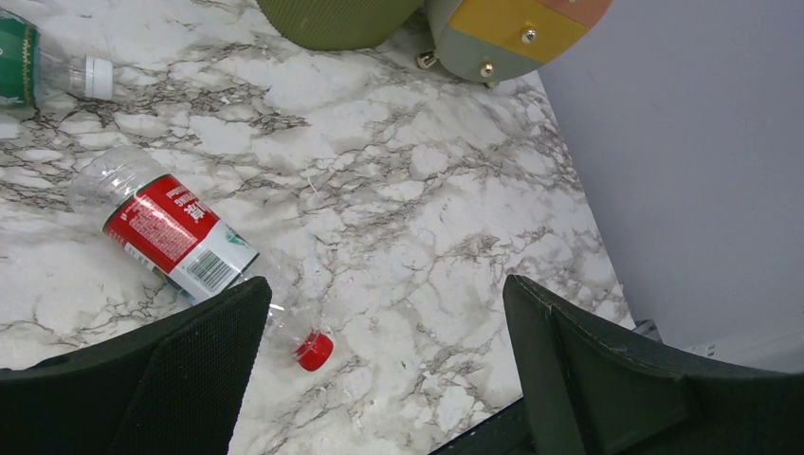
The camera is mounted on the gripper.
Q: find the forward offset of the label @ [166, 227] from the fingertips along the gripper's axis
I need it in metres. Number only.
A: 0.108
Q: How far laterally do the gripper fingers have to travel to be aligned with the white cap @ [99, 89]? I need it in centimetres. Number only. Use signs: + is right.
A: -22.7
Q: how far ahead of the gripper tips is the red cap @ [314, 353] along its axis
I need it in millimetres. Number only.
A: 61
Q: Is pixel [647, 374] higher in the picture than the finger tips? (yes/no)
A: No
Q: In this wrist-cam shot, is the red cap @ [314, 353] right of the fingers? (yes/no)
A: No
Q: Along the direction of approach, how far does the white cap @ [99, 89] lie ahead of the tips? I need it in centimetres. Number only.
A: 20.6
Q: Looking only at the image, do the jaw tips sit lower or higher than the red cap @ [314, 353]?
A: Higher
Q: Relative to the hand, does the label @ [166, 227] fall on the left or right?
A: left
